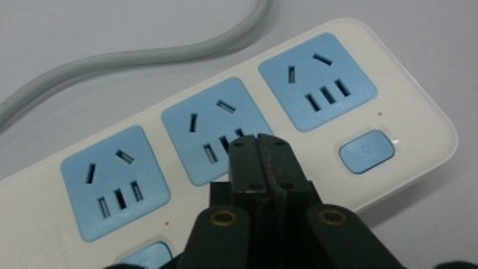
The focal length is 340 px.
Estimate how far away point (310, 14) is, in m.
0.182
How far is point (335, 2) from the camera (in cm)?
18.4
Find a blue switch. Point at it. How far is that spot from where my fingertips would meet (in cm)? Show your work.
Where the fingertips would meet: pixel (257, 162), depth ≈ 11.4 cm
Blue switch: pixel (366, 150), depth ≈ 11.7 cm
Forward = object depth - fingertip depth = 11.7 - 11.4 = 0.3 cm
Right of the fingertips ≈ 3.8 cm
Down from the fingertips ≈ -0.4 cm
Straight-line distance = √(forward² + right² + down²) = √(0.3² + 3.8² + (-0.4)²) = 3.8 cm
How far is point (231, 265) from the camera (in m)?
0.058
